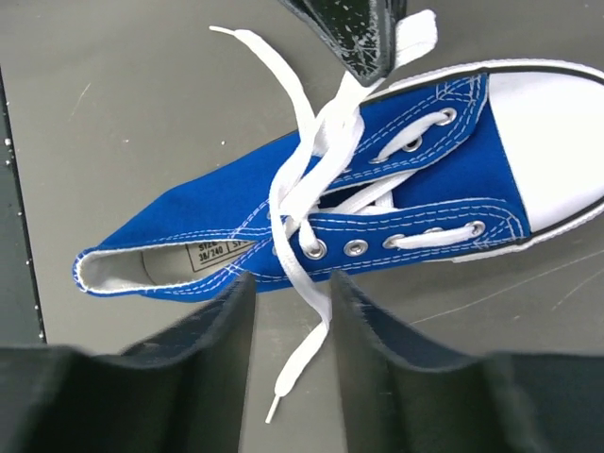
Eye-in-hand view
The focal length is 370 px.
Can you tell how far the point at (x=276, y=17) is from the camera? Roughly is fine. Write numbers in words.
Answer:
two hundred eighteen millimetres
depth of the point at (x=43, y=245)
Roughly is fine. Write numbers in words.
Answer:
two hundred seventy-four millimetres
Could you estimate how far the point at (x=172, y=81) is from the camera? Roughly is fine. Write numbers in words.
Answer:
two hundred thirty-nine millimetres
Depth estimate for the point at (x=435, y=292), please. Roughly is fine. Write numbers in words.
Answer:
one hundred ninety-nine millimetres
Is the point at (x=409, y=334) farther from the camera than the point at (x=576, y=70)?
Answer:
nope
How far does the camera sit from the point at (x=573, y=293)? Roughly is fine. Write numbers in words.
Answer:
one hundred eighty-two millimetres
